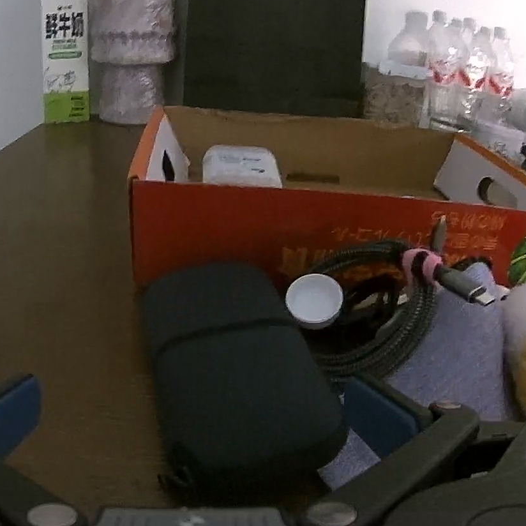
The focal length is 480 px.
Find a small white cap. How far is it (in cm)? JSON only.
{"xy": [316, 294], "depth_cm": 24.8}
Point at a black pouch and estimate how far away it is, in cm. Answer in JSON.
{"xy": [248, 412], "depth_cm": 17.6}
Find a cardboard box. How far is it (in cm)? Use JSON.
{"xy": [294, 228], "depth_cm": 27.2}
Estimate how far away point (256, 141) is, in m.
0.47
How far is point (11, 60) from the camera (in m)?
0.76
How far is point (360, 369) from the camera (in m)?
0.20
